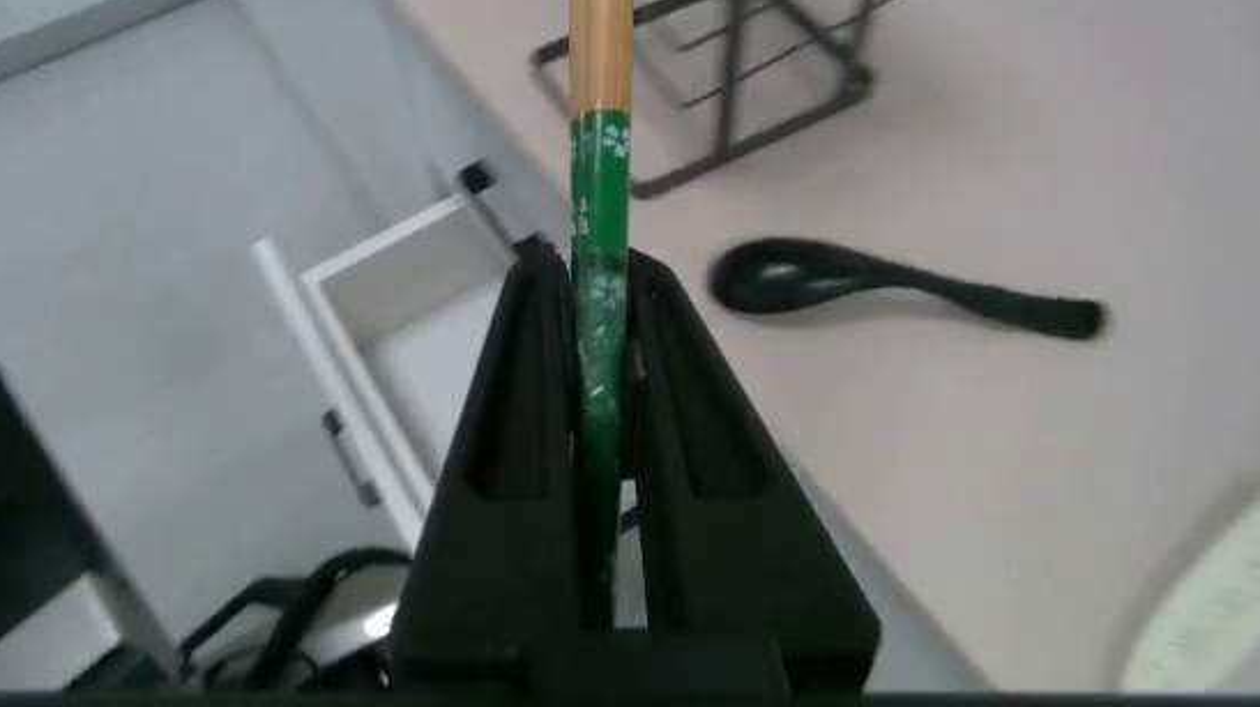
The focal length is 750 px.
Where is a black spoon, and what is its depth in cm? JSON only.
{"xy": [779, 272], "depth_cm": 31.7}
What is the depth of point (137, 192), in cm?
142.2
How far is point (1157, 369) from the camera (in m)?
0.304
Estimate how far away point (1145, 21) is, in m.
0.417
